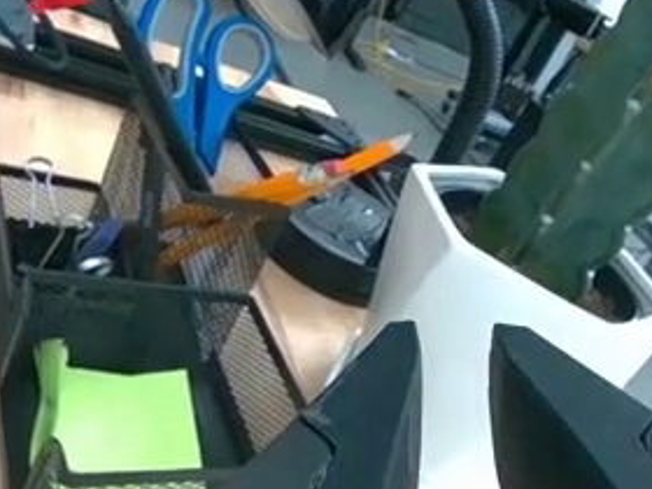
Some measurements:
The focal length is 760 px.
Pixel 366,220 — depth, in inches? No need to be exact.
Its depth is about 22 inches.

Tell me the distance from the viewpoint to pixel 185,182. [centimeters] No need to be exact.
That's 34 centimeters.

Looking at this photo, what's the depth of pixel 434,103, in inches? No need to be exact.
Around 177 inches.

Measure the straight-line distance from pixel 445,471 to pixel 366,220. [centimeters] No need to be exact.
Around 24 centimeters.

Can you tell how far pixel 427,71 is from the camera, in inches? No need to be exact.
I'd say 180 inches.

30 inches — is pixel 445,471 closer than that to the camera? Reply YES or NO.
YES.

